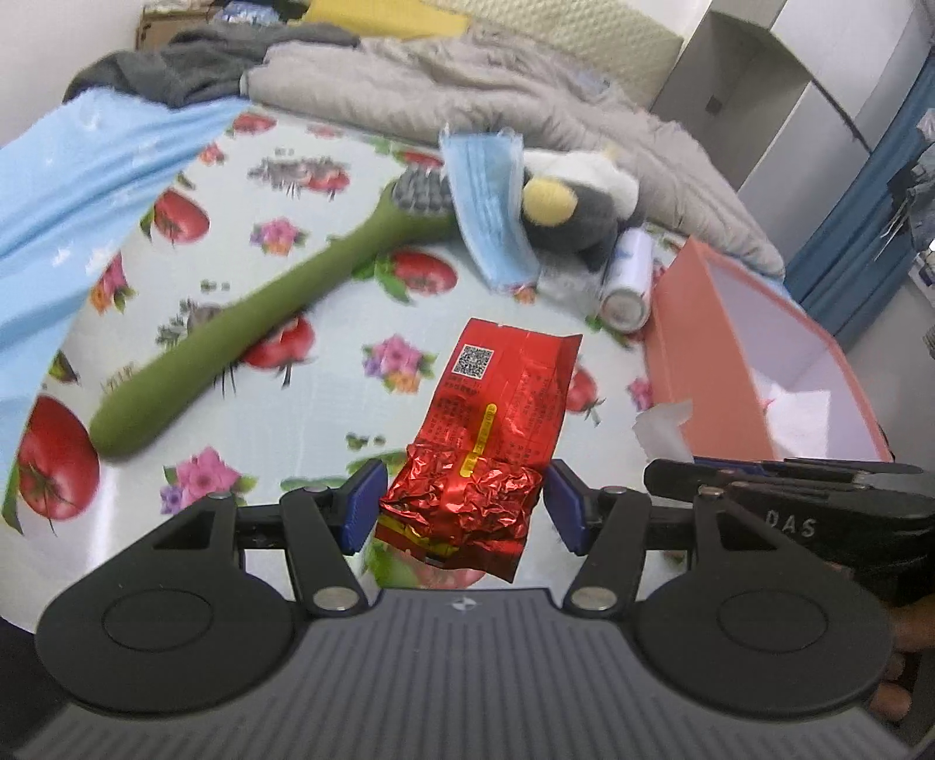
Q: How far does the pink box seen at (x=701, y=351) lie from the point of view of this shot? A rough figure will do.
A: about 0.36 m
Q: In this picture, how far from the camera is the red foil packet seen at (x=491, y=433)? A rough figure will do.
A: about 0.15 m
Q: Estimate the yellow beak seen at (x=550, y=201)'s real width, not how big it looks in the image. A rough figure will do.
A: about 0.06 m
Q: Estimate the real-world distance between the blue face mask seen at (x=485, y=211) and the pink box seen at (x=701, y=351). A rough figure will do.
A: about 0.27 m
